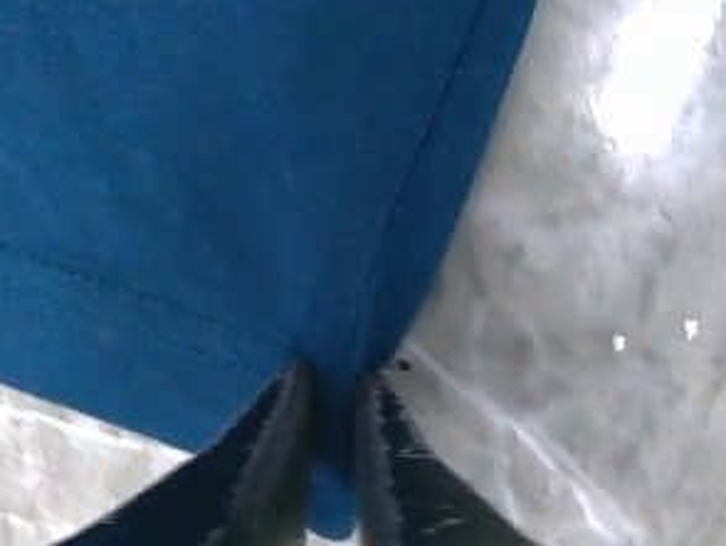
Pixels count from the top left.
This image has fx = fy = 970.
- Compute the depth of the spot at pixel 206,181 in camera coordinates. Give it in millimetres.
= 140
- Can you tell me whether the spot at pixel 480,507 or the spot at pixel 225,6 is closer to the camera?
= spot at pixel 480,507
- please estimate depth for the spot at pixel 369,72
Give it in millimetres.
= 130
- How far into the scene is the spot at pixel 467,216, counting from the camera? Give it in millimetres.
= 139
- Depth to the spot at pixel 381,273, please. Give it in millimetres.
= 143
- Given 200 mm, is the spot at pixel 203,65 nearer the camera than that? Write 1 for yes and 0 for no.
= 1
